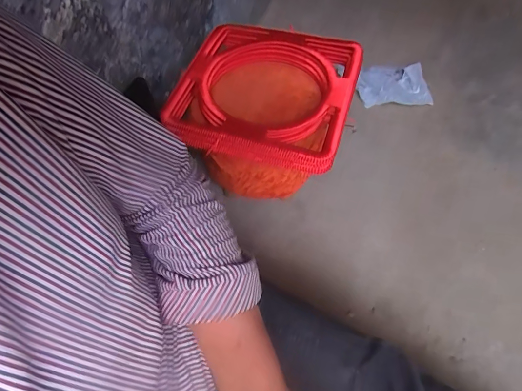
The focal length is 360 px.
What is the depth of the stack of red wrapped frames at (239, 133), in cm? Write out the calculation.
Edge pixels: (176, 84), (347, 119)
Actual size ≈ 35.6 cm
Size in pixels = √((347 − 176)² + (119 − 84)²) = 175 px
Depth = focal length × actual size / size in pixels = 360 × 35.6 / 175 = 73.2 cm
